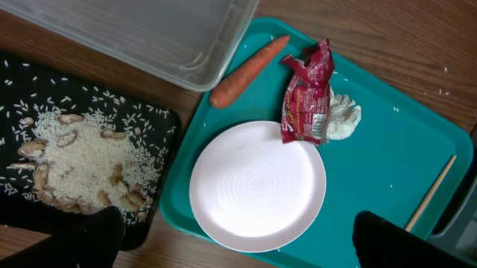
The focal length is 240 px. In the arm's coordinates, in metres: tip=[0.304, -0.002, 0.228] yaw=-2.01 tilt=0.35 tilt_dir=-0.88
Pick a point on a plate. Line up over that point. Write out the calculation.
Plate: at (257, 188)
Where the gripper would land: (211, 134)
Error right in the picture ≈ 0.063 m
Error up in the picture ≈ -0.075 m
Picture right, in the arm's axes = (cos(yaw), sin(yaw)) = (cos(-2.01), sin(-2.01)) = (-0.425, -0.905)
Picture up, in the arm's axes = (-sin(yaw), cos(yaw)) = (0.905, -0.425)
Move = error right × picture right + error up × picture up = 0.063 × (-0.425, -0.905) + (-0.075) × (0.905, -0.425) = (-0.095, -0.025) m
Goal = tip + move = (0.304, -0.002) + (-0.095, -0.025) = (0.209, -0.027) m
Length of the move = √((-0.095)² + (-0.025)²) = 0.098 m
Lined up before the move (within 0.02 m)? 0.098 ≥ 0.02, so no
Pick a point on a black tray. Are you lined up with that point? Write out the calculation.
Black tray: at (27, 214)
Where the gripper would land: (211, 134)
Error right in the picture ≈ -0.227 m
Error up in the picture ≈ -0.097 m
Picture right, in the arm's axes = (cos(yaw), sin(yaw)) = (cos(-2.01), sin(-2.01)) = (-0.425, -0.905)
Picture up, in the arm's axes = (-sin(yaw), cos(yaw)) = (0.905, -0.425)
Move = error right × picture right + error up × picture up = -0.227 × (-0.425, -0.905) + (-0.097) × (0.905, -0.425) = (0.009, 0.247) m
Goal = tip + move = (0.304, -0.002) + (0.009, 0.247) = (0.313, 0.245) m
Length of the move = √(0.009² + 0.247²) = 0.247 m
Lined up (within 0.02 m)? 0.247 ≥ 0.02, so no
